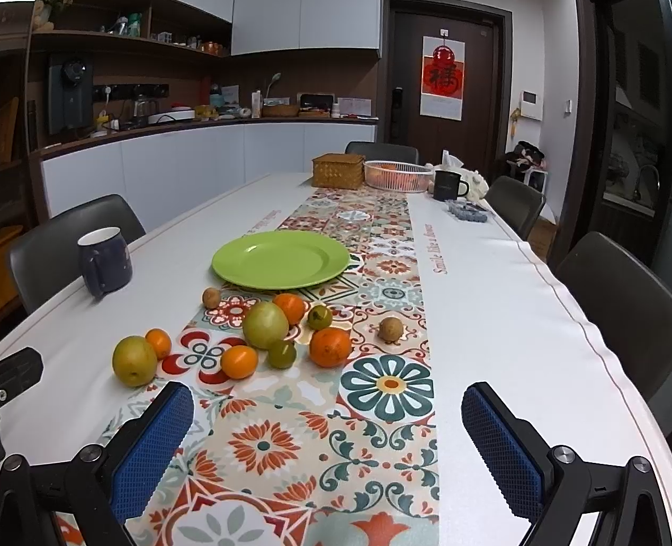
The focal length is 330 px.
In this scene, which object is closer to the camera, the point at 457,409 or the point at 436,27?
the point at 457,409

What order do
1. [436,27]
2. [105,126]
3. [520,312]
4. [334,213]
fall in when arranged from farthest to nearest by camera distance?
[436,27] → [105,126] → [334,213] → [520,312]

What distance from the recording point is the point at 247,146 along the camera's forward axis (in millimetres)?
2122

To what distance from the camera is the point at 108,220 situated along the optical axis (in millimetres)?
603

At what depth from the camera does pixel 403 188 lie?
109.1 cm

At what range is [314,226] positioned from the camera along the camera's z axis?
0.71 meters

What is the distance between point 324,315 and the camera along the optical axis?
1.211ft

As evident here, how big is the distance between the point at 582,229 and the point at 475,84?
135.0 centimetres

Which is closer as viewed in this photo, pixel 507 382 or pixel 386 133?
pixel 507 382

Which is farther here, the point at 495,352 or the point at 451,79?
the point at 451,79

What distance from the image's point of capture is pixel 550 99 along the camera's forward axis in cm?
171.5

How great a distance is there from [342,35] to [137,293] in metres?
2.04

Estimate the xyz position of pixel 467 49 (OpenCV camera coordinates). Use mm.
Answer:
(1030, -1753, 1963)

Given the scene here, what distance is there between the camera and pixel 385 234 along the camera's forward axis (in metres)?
0.69

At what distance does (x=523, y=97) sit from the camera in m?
1.88

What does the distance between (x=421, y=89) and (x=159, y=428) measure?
2663mm

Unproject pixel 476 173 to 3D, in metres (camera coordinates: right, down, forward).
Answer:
(0.528, -0.374, 1.107)

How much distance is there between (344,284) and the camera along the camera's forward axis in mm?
483

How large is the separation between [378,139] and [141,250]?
1.92 metres

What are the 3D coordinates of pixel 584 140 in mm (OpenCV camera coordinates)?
(1476, -802, 1401)

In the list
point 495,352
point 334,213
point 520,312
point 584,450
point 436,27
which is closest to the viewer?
point 584,450

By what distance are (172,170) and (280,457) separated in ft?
4.99

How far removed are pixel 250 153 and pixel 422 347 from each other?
2.13 metres
